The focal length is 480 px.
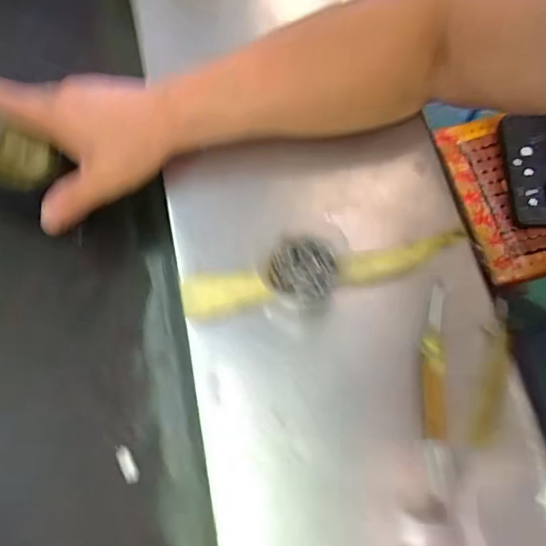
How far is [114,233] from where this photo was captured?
45.7 cm

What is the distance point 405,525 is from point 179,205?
280 millimetres

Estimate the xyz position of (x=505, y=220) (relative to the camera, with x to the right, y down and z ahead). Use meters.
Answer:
(0.308, -0.069, 0.634)

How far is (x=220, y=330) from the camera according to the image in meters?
0.355

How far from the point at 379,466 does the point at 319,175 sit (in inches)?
9.12

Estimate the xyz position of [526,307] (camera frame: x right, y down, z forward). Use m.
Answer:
(0.553, 0.076, 1.028)

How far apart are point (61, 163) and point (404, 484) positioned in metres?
0.339

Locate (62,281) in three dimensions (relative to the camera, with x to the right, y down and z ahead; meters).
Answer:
(-0.175, 0.008, 0.401)

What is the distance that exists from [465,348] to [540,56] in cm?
19.4

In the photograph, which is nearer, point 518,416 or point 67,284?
point 518,416

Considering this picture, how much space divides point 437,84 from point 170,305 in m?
0.273

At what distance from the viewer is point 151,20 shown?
525 millimetres

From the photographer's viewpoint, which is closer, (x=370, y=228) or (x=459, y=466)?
(x=459, y=466)

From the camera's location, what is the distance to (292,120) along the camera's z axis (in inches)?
15.54

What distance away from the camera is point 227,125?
0.391m

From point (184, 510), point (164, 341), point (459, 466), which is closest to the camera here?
point (459, 466)

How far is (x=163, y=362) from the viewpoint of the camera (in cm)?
39.0

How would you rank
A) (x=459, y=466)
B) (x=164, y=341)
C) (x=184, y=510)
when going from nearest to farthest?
1. (x=459, y=466)
2. (x=184, y=510)
3. (x=164, y=341)

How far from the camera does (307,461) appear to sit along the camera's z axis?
319 mm

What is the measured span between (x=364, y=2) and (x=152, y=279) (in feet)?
0.903

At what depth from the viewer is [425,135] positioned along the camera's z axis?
1.307ft

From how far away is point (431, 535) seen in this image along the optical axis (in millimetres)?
285

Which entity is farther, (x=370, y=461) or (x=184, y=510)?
(x=184, y=510)
